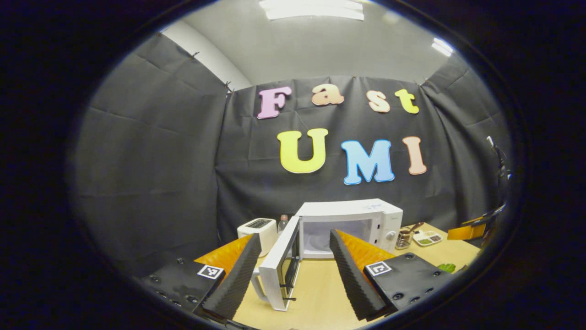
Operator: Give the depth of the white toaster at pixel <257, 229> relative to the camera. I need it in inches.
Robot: ~24.2in
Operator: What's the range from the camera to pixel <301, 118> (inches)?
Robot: ~40.3in
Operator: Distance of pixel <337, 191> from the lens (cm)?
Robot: ~88.6cm
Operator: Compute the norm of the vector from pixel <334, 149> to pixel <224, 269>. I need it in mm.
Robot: ~948mm
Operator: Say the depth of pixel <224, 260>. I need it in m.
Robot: ~0.083m
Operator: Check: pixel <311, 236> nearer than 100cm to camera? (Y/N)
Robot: Y
